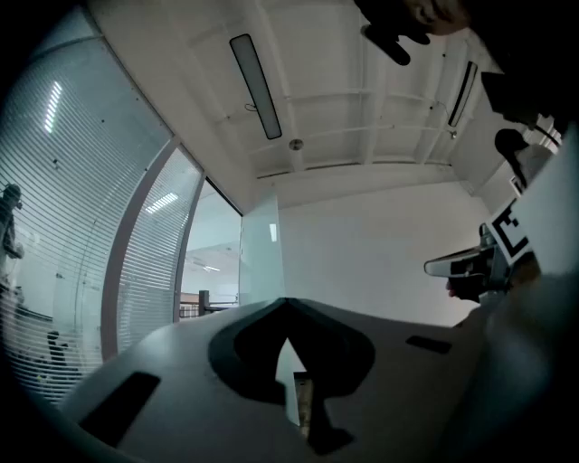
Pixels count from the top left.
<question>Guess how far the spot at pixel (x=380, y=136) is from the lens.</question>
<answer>2.11 metres</answer>
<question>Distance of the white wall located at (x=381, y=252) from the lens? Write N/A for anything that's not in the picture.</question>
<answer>1.69 metres</answer>
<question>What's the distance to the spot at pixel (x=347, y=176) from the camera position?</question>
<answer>2.51 metres</answer>
